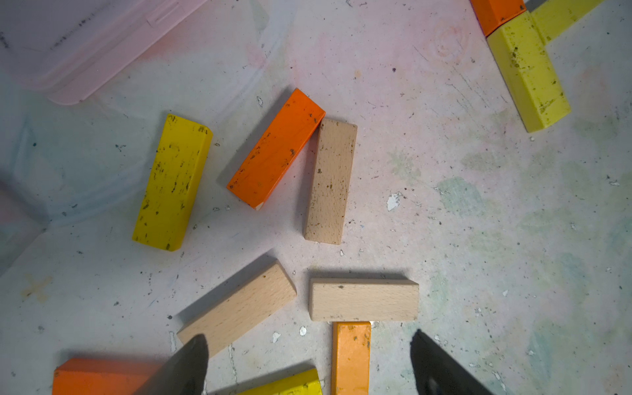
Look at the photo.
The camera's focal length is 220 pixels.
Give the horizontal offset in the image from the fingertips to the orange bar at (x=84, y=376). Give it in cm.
16.1 cm left.
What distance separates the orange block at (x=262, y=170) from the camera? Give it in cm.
16.5 cm.
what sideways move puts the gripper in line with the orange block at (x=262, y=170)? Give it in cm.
3.5 cm left.
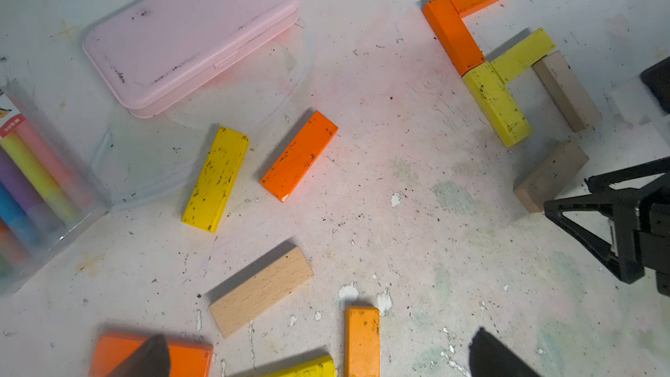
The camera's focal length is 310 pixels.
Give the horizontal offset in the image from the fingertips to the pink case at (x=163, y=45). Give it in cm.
14.4 cm left.
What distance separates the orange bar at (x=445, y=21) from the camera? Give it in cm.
34.8 cm.
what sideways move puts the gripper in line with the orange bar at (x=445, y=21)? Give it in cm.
14.4 cm right.
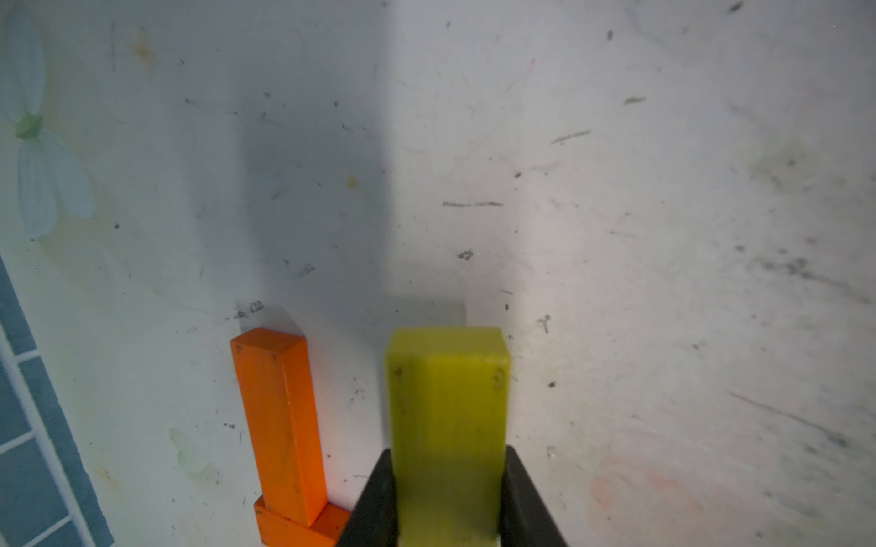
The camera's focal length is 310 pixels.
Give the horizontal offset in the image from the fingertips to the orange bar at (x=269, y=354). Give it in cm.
7.0 cm left.
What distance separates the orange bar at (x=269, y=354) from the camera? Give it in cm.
12.4 cm.
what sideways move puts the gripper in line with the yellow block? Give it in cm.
0.1 cm right.
